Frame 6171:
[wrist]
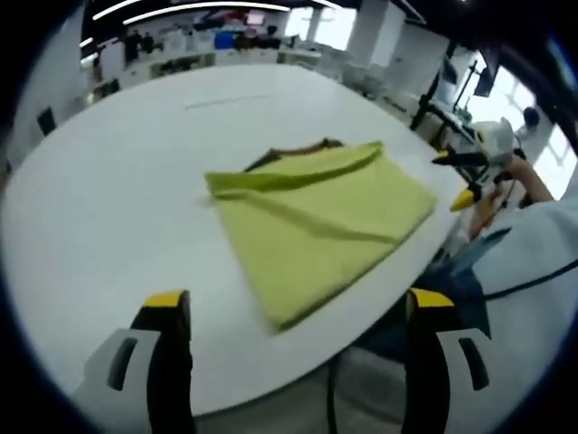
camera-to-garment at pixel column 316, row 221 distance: 23.1 cm
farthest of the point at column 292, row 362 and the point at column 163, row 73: the point at column 163, row 73
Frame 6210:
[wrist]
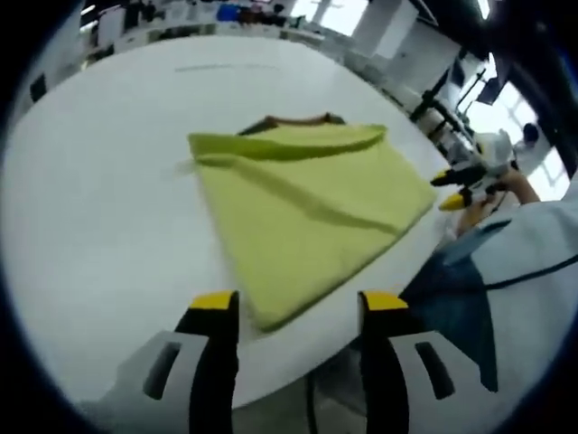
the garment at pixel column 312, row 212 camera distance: 18.9 cm
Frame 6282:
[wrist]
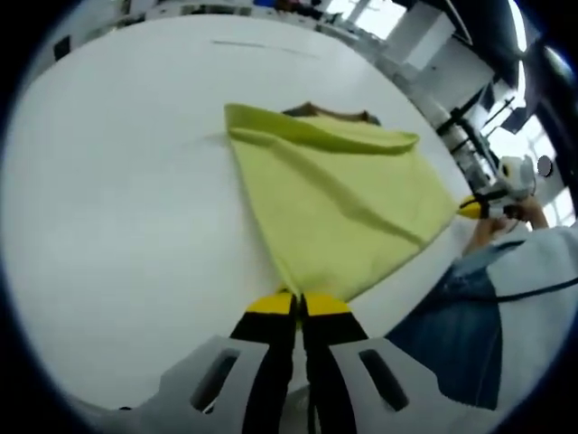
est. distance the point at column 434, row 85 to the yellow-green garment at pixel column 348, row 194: 485.9 cm
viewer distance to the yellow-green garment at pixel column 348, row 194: 17.6 cm
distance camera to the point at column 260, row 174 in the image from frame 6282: 15.7 cm
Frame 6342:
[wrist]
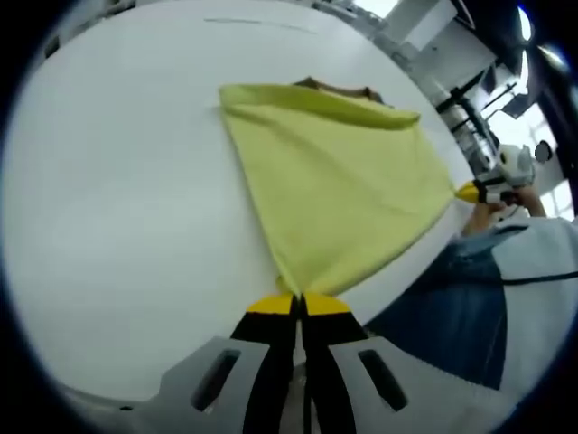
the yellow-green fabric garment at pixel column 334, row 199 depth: 15.5 cm
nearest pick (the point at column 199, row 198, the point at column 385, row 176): the point at column 199, row 198
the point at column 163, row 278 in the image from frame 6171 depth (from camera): 15.4 cm
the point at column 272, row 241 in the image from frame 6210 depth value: 15.9 cm
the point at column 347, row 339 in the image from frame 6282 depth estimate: 6.3 cm
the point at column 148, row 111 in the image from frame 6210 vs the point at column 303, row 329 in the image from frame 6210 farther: the point at column 148, row 111 in the image from frame 6210
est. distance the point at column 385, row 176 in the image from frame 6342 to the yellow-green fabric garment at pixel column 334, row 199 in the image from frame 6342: 8.3 cm
